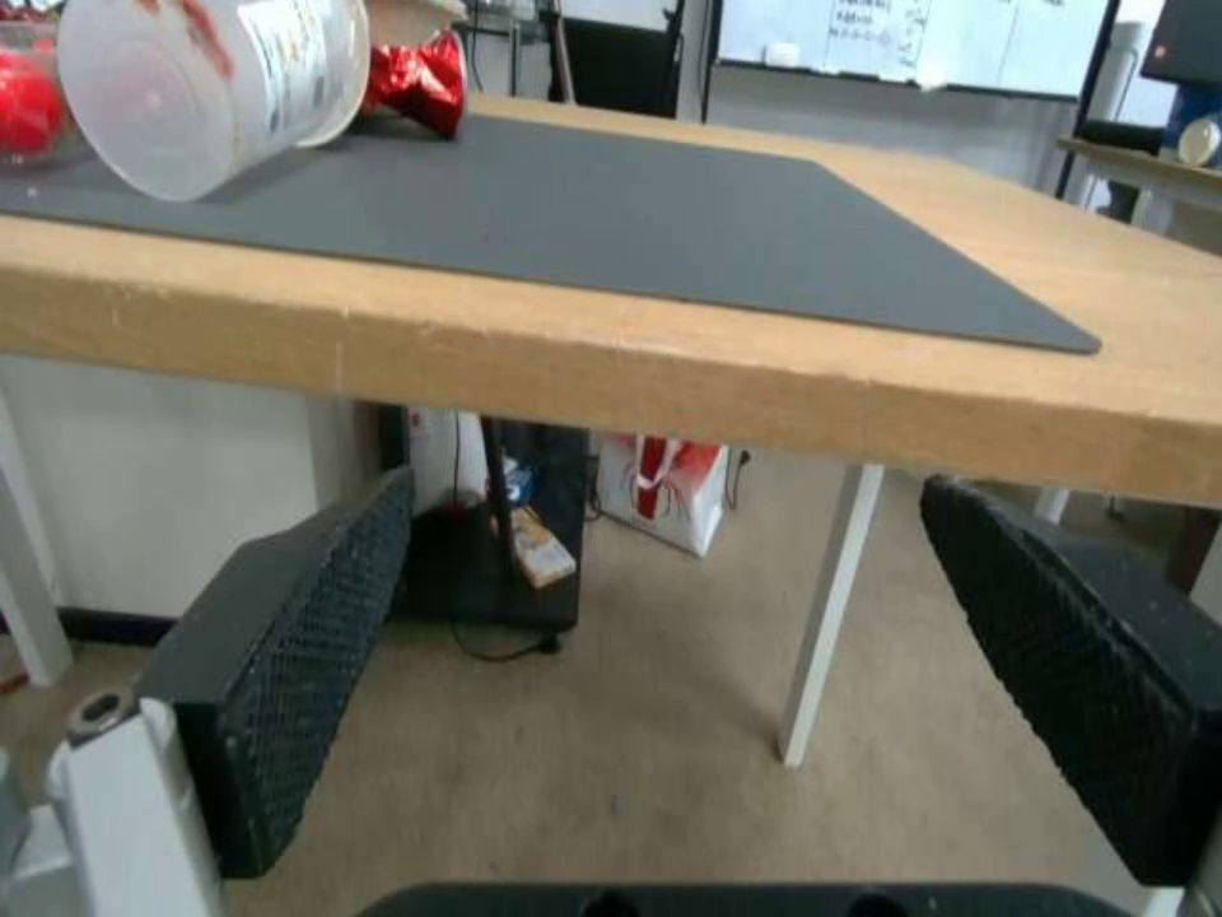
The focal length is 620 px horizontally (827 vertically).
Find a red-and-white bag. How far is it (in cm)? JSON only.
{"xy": [668, 489], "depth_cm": 139.0}
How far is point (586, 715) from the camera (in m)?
1.062
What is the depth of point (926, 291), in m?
0.252
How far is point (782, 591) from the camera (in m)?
1.375
